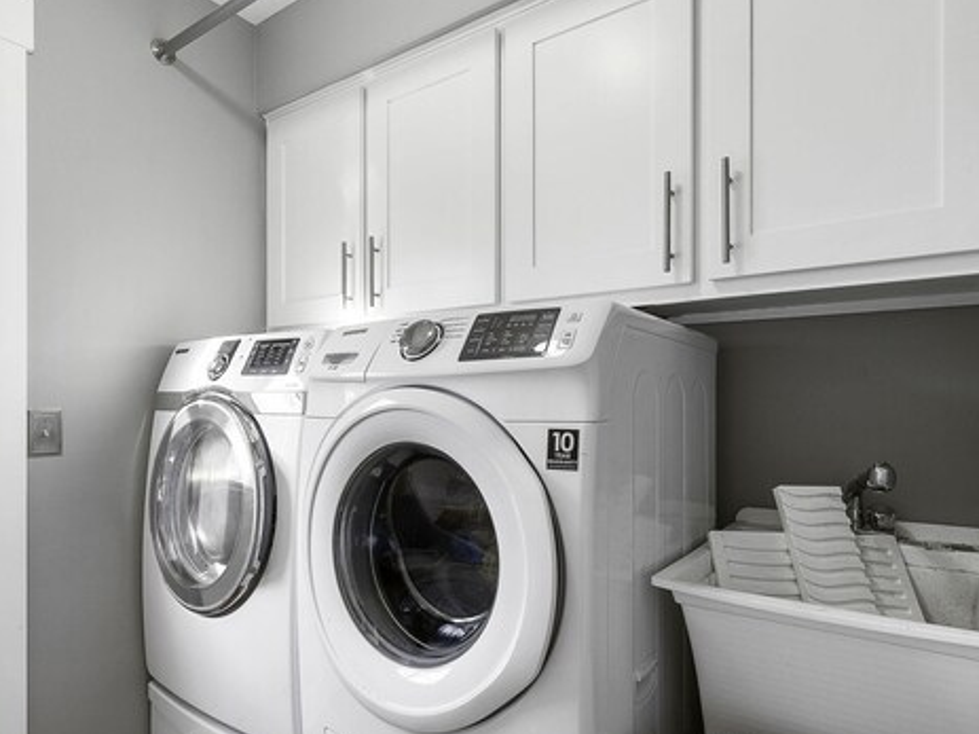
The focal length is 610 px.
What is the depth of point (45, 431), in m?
1.737
